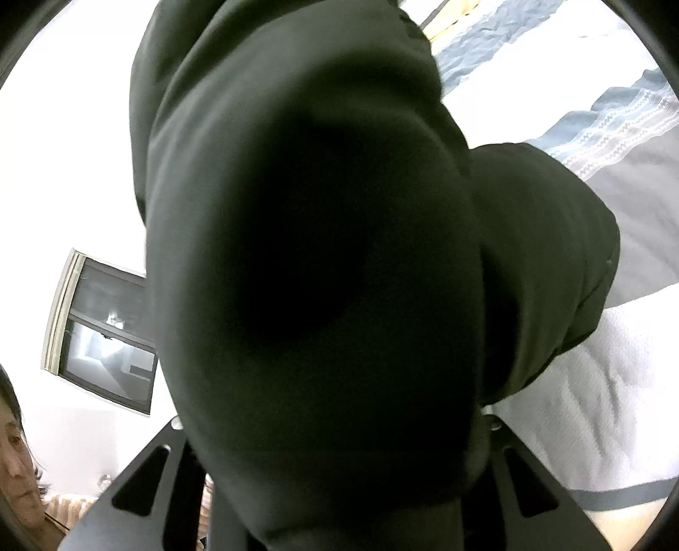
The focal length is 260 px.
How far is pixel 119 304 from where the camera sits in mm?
1228

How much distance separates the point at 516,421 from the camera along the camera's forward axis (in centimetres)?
16.1

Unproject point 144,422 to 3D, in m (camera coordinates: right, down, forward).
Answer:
(-0.974, 0.697, 0.911)

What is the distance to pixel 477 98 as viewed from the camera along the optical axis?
1.099ft

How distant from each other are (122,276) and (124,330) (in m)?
0.34

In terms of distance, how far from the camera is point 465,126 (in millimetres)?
358

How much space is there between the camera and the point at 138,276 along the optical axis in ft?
4.33

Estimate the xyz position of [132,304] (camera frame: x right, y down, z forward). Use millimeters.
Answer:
(-1286, 124, 1269)

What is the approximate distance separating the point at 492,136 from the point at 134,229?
1.84 metres

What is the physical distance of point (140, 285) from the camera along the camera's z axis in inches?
51.79

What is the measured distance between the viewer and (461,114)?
1.216ft

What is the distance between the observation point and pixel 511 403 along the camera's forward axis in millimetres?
171

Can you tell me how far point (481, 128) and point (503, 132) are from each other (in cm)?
5.6

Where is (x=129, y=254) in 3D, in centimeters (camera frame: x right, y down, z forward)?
(-134.1, -19.3, 128.8)

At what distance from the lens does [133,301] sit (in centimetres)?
127.8
